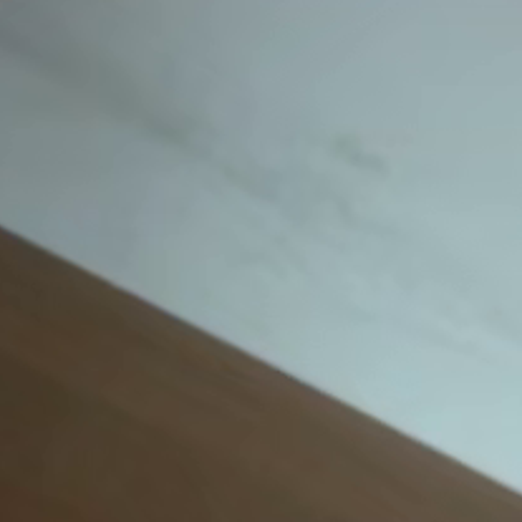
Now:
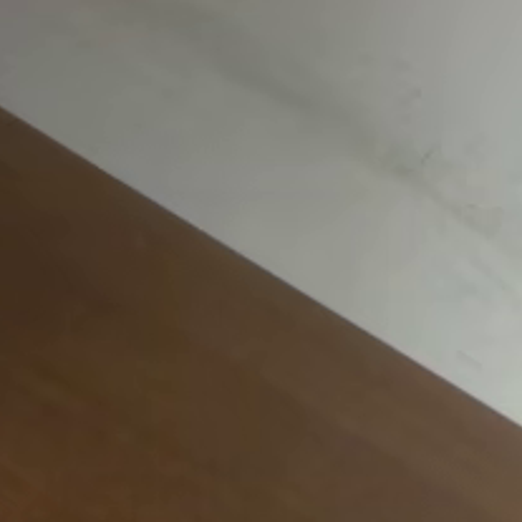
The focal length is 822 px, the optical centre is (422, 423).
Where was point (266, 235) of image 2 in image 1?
[28, 206]
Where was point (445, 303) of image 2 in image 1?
[229, 270]
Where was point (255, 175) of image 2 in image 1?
[9, 140]
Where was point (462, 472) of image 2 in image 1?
[252, 444]
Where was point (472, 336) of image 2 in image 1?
[261, 302]
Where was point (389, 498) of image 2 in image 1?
[168, 478]
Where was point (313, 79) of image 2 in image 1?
[61, 34]
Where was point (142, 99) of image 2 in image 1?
out of view
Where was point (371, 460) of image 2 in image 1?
[149, 440]
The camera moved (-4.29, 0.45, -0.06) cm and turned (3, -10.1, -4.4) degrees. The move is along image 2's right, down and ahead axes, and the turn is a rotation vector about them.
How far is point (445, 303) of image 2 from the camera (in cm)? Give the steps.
In image 1: (229, 270)
Lens distortion: small
With the camera's turn undone = (229, 270) rotated by (-3, 10.1, 4.4) degrees = (388, 309)
Disparity in x = 388 - 445 = -57 px
Pixels from centre = 388 - 422 = -34 px
Depth = (focal length × move right - pixels from centre × move ahead) / disparity = (822 × (-4.29) - (-34) × (-0.06)) / (-57) = (-3526.38 - 2.04) / (-57) = -3528.42 / (-57) = 61.9 cm
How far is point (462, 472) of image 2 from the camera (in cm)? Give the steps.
In image 1: (252, 444)
Lens distortion: small
With the camera's turn undone = (252, 444) rotated by (-3, 10.1, 4.4) degrees = (396, 479)
Disparity in x = 396 - 462 = -66 px
Pixels from centre = 396 - 422 = -26 px
Depth = (focal length × move right - pixels from centre × move ahead) / disparity = (822 × (-4.29) - (-26) × (-0.06)) / (-66) = (-3526.38 - 1.56) / (-66) = -3527.94 / (-66) = 53.5 cm
